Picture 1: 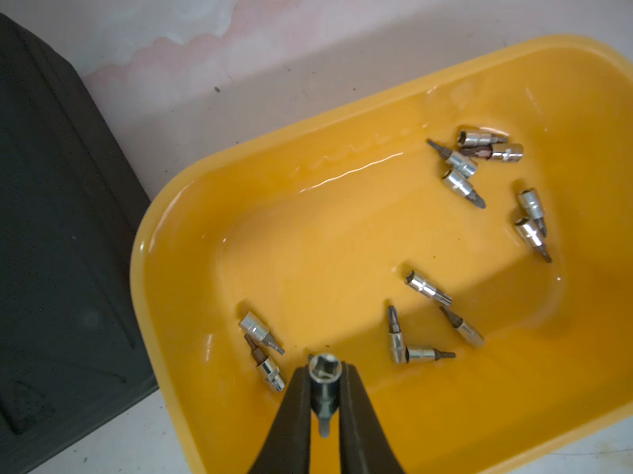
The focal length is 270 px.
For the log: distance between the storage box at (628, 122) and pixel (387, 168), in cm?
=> 11.5 cm
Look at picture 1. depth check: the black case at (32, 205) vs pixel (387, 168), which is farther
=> pixel (387, 168)
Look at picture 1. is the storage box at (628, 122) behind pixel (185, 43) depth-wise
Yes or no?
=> no
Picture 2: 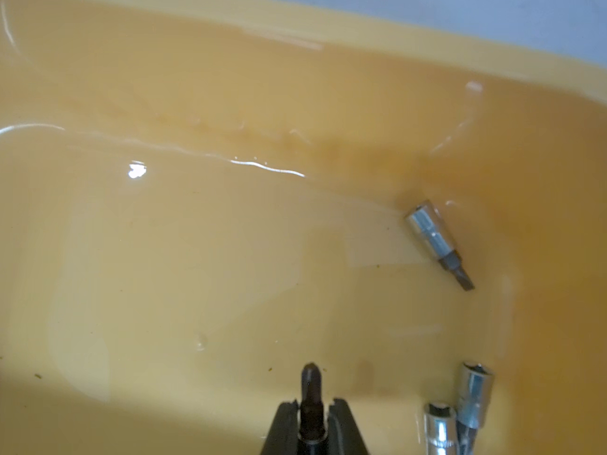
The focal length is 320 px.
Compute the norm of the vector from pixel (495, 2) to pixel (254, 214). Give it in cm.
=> 11.8 cm
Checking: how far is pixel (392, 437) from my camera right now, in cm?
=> 11.2 cm
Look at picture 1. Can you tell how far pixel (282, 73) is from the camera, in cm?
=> 17.4 cm
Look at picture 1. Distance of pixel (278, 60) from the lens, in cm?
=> 17.4 cm
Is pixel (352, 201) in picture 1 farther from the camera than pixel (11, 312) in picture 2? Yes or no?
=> yes
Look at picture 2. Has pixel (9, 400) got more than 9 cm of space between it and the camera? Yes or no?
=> yes
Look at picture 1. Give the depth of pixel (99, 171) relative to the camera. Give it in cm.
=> 13.4 cm
